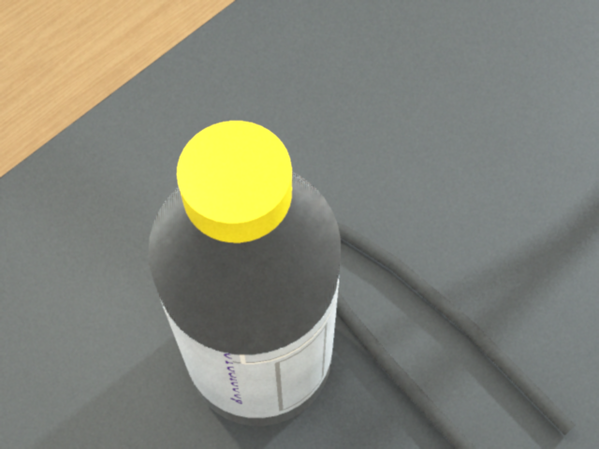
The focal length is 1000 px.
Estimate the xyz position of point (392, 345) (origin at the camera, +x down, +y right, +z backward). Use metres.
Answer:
(0.051, 0.039, -0.421)

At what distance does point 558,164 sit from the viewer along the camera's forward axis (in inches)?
17.93

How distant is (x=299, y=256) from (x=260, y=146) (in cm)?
3.9

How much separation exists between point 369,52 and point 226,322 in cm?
22.2

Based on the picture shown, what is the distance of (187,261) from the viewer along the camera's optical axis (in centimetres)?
28.7

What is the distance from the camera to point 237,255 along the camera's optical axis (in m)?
0.278

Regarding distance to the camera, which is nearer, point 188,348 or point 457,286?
point 188,348

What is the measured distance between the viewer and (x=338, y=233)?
312mm

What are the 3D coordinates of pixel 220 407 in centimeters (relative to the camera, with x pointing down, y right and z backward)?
(7.2, -3.1, -39.4)

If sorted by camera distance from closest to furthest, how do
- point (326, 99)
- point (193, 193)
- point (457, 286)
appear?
point (193, 193)
point (457, 286)
point (326, 99)

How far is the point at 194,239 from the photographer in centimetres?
28.1

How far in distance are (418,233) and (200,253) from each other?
179 mm

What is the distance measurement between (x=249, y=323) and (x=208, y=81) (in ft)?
0.672

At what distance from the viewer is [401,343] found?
0.422 m

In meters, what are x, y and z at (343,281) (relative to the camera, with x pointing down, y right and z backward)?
(0.024, 0.019, -0.433)

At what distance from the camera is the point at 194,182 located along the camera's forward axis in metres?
0.262

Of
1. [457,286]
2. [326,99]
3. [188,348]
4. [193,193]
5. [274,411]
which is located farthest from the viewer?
[326,99]

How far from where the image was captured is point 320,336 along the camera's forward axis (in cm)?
33.6

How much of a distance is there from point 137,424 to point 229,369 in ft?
0.308

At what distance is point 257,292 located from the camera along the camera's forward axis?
287 mm

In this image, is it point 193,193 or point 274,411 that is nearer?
point 193,193

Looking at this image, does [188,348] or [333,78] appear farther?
[333,78]

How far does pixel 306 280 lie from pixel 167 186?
17.1cm
